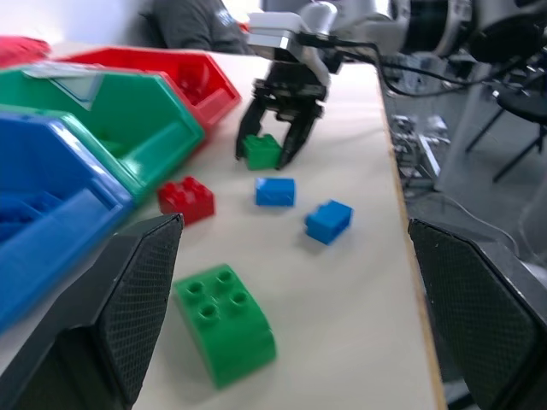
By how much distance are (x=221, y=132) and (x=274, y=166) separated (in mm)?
107

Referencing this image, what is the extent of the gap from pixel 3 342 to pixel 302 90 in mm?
279

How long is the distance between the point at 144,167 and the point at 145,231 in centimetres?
16.9

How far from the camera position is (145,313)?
72 millimetres

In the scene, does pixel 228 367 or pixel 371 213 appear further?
pixel 371 213

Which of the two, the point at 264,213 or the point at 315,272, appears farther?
the point at 264,213

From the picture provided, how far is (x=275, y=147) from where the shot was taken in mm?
306

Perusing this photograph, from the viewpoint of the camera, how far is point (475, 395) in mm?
69

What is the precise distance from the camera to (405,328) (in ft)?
0.557

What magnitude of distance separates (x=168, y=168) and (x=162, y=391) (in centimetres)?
16.0

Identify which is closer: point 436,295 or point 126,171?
point 436,295

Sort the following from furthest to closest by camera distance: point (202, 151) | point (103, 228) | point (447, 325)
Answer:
point (202, 151), point (103, 228), point (447, 325)

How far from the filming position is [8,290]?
13.9 cm

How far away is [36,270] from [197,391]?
9.1 centimetres

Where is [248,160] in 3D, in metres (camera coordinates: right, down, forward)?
(-0.023, -0.043, 0.311)

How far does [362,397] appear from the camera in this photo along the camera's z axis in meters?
0.139

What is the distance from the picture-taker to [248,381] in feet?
0.481

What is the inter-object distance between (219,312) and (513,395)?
117mm

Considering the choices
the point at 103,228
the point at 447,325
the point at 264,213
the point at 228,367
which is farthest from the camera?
the point at 264,213

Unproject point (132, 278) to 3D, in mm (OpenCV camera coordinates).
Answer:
(-28, 14, 66)

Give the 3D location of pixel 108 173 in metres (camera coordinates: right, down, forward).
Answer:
(-0.100, -0.020, 0.203)

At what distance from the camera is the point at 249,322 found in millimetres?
152

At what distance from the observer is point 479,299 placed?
6.9 cm
